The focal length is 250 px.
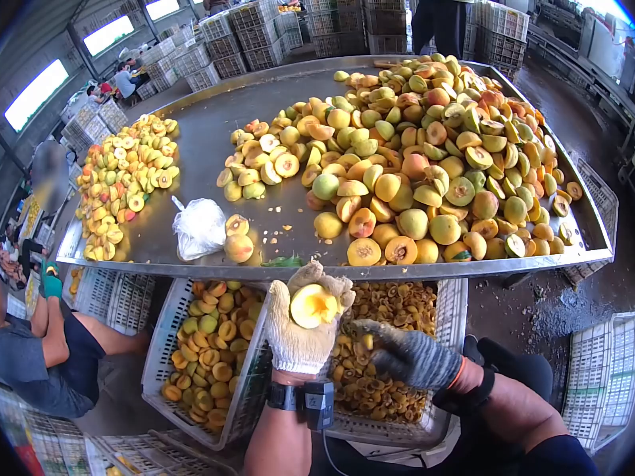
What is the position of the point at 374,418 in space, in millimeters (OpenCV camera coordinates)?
(163, 527, 555)

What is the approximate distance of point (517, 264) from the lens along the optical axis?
0.352m

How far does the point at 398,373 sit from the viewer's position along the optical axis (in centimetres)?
26.7

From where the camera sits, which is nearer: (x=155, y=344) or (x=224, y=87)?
(x=155, y=344)

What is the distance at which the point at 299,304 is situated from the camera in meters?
0.290

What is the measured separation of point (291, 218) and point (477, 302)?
0.738 m

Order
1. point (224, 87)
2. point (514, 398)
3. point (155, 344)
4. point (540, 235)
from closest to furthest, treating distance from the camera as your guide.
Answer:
point (514, 398), point (540, 235), point (155, 344), point (224, 87)

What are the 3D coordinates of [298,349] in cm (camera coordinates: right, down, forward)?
(-2.3, 13.6, 27.5)

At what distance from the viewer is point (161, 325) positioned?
25.04 inches

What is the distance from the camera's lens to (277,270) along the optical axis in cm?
45.0

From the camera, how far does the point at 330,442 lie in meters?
0.425

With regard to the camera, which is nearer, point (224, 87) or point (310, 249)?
point (310, 249)

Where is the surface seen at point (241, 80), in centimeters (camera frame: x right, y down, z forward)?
(-41.0, -84.1, 105.8)

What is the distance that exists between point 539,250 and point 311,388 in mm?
527

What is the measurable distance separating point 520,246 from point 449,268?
0.184 meters

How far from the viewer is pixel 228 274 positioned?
461 mm

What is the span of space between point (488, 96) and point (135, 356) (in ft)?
5.428

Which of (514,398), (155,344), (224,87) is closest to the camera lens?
(514,398)

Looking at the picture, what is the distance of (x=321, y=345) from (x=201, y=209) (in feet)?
1.407

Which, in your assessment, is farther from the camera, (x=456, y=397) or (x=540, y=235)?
(x=540, y=235)

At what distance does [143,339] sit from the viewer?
864mm

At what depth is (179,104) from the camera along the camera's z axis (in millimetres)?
1139

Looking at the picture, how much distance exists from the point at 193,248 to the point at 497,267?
646mm
